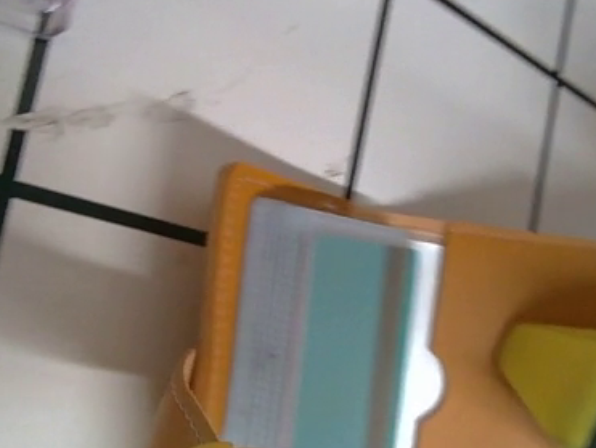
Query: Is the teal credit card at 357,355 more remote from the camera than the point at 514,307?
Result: No.
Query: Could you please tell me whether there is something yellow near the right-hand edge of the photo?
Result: Yes, there is.
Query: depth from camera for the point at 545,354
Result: Roughly 186 mm from the viewpoint.
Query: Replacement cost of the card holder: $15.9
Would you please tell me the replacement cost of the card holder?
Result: $15.9
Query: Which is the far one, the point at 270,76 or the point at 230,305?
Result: The point at 270,76 is further away.
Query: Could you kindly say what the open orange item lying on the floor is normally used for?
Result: It is normally used for carrying cards and similar small flat items.
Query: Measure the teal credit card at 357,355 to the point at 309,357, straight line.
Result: Approximately 17 mm.
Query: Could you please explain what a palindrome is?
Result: A palindrome is a word or phrase that reads the same forwards and backwards, such as "level".
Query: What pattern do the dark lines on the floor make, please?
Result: A grid
